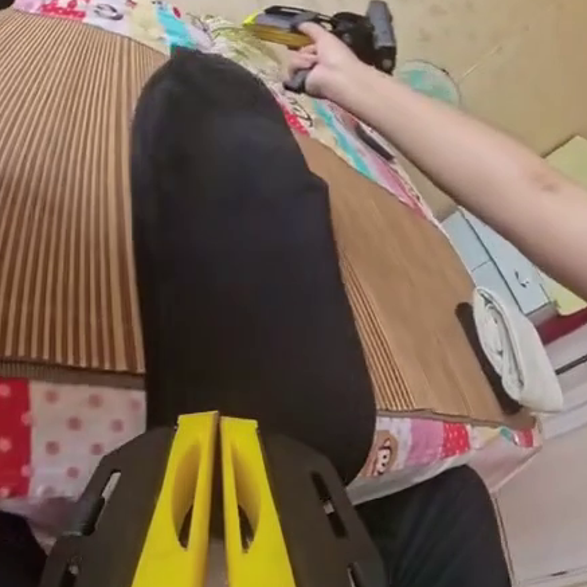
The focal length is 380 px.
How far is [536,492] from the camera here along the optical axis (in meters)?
2.164

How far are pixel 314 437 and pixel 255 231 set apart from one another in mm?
283

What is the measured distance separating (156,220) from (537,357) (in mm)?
1131

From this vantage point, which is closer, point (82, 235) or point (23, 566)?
point (23, 566)

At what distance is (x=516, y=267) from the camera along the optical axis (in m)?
2.430

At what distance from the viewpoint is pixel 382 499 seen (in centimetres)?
60.7

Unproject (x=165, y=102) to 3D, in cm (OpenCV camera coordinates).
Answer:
(-19.8, -34.2, 61.4)

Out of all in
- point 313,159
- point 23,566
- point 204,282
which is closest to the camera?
point 23,566

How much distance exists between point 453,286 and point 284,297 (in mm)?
982

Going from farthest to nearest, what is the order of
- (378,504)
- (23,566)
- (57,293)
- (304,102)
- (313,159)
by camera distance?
(304,102) → (313,159) → (378,504) → (57,293) → (23,566)

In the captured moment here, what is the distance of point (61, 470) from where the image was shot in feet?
0.688

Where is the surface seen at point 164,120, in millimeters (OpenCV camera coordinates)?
(-187, -287, 574)

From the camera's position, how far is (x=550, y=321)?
235.3 cm

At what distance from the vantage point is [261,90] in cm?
97.1

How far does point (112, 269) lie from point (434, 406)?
581 millimetres

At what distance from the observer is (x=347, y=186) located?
3.534 ft

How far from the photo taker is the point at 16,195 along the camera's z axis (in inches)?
12.34

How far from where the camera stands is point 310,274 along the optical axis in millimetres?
547

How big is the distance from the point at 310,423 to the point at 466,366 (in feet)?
2.355

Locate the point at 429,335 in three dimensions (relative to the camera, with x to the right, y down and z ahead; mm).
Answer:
(305, 79, 840)

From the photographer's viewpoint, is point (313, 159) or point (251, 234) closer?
point (251, 234)

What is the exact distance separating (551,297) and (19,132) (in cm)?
269.4

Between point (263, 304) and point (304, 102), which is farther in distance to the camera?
point (304, 102)
